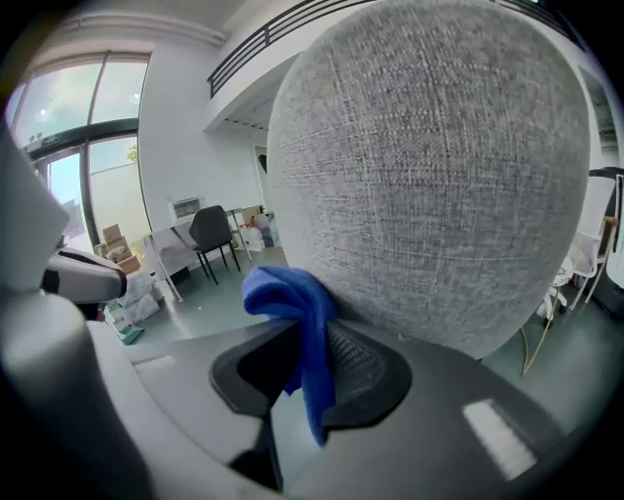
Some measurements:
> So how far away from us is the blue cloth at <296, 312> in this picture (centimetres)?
10.3
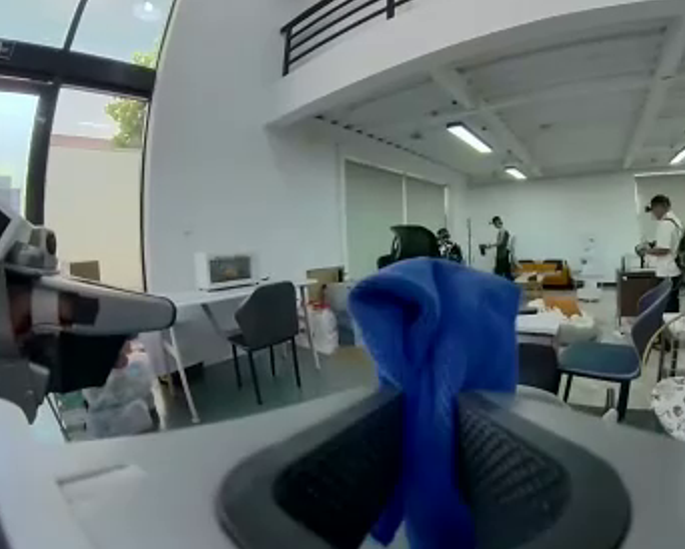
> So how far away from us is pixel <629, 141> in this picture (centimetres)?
305.0
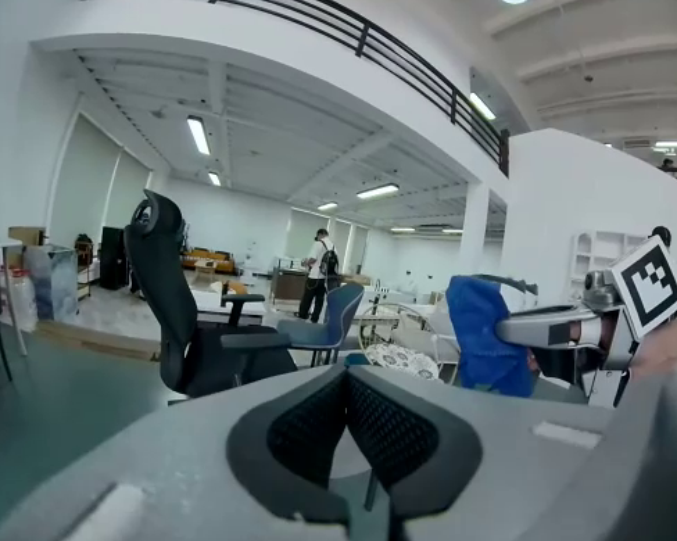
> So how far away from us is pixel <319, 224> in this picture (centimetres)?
586.8
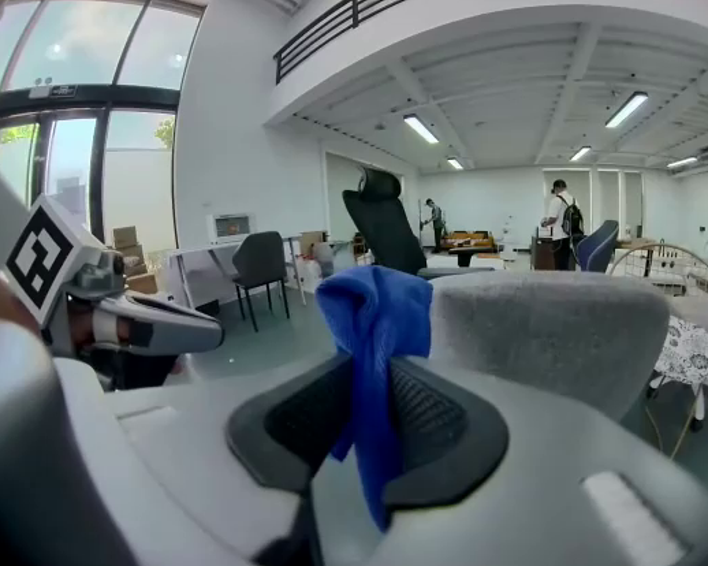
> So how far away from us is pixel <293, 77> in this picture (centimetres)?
175.5
